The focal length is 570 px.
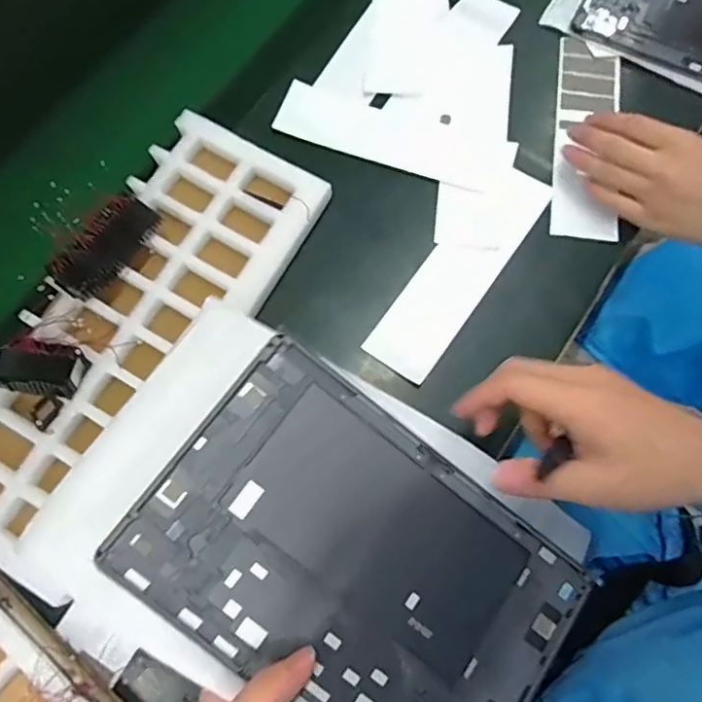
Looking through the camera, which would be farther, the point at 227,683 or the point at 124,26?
the point at 124,26

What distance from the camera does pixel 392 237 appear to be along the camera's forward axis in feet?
1.580

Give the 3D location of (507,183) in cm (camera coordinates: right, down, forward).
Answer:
(13.8, -14.9, 50.5)

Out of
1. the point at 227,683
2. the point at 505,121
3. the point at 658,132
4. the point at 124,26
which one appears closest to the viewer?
the point at 227,683

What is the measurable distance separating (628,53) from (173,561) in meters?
0.580

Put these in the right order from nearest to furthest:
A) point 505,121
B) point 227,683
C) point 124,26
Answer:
1. point 227,683
2. point 505,121
3. point 124,26

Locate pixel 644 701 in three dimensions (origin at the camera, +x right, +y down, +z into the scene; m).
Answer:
(0.149, 0.179, 0.299)

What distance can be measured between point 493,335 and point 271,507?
22.8 centimetres

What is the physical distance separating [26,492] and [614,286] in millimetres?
606

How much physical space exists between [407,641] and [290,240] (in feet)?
0.979

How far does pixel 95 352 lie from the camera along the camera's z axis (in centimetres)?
44.2

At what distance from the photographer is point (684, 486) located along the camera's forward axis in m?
0.321

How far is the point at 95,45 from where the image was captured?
0.674m

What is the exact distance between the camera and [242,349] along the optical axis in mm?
392

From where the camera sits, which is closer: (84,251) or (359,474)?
(359,474)

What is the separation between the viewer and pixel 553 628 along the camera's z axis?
361mm

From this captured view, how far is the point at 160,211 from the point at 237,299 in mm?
108

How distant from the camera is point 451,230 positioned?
49.1 centimetres

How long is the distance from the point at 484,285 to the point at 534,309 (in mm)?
45

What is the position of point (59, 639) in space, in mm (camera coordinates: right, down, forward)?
(-201, 199, 397)

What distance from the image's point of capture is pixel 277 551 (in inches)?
13.32

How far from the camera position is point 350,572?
13.58 inches
